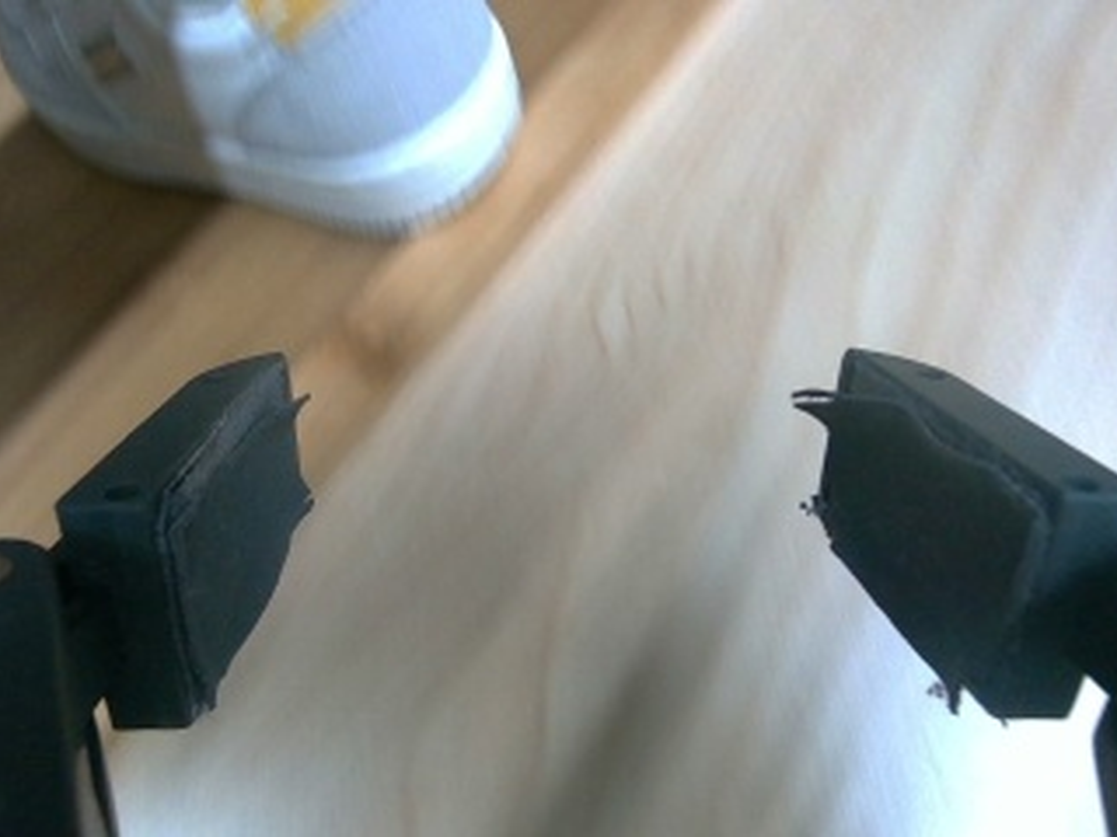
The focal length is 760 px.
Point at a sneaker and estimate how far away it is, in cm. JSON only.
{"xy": [326, 109], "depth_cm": 15.1}
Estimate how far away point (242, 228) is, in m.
0.200
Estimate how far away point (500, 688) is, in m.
0.145
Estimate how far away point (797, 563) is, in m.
0.146
